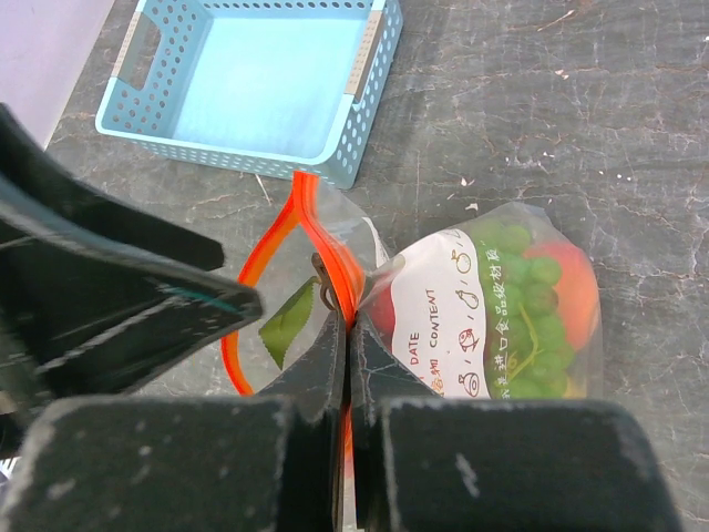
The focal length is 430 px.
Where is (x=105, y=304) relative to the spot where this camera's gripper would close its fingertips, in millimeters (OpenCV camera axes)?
(-82, -4, -5)

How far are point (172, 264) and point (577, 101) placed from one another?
0.369m

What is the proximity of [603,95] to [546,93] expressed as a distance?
4.5 cm

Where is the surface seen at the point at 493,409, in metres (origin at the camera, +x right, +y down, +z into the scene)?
(0.011, 0.011, 0.034)

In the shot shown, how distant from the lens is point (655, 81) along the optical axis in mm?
355

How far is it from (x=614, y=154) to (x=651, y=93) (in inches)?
2.33

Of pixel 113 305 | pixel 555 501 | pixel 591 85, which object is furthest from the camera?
pixel 591 85

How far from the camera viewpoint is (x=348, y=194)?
430 millimetres

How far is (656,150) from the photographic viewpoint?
34.5 centimetres

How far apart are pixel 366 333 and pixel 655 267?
0.310 metres

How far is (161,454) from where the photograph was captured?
0.032 meters

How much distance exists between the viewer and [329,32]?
475 mm

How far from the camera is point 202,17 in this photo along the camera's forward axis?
53.0 centimetres

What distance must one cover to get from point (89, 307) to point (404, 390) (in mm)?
115

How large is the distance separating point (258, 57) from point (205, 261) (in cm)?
36.6

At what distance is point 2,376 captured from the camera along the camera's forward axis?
125 mm

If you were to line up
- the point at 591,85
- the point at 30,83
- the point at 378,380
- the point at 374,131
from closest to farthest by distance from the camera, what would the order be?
the point at 378,380 → the point at 591,85 → the point at 374,131 → the point at 30,83

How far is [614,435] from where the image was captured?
33 millimetres

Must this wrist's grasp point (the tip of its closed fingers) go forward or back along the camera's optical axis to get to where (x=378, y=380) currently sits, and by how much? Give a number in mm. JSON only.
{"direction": "back", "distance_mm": 62}

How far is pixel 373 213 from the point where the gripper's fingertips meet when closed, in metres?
0.279

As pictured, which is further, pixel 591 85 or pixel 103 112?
pixel 103 112

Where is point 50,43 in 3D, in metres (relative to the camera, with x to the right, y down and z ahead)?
(-0.449, -0.330, 0.633)

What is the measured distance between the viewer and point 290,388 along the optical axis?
84 mm

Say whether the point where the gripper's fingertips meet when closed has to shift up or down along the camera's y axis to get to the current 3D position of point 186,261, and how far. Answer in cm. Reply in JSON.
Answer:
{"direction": "up", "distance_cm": 2.0}

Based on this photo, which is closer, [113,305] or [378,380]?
[378,380]

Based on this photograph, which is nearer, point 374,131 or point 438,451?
point 438,451

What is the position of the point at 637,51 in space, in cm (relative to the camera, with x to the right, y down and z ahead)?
(24.1, -18.4, 36.5)
